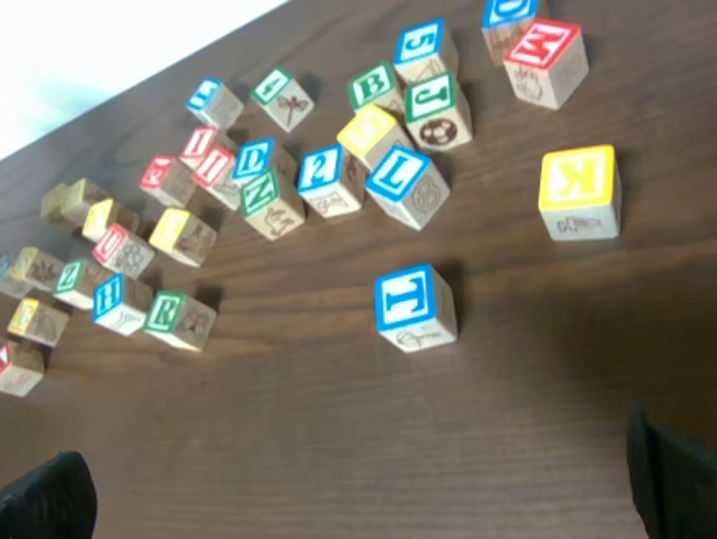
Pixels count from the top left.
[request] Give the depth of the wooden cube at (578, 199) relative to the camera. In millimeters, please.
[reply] The wooden cube at (578, 199) sits about 228 millimeters away.
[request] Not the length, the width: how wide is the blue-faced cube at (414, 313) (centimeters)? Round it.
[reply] Something like 4 centimeters.
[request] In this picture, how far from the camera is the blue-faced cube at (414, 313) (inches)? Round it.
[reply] 10 inches or so.
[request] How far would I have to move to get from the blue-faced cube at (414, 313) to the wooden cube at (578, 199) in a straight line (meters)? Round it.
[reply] Close to 0.09 meters.
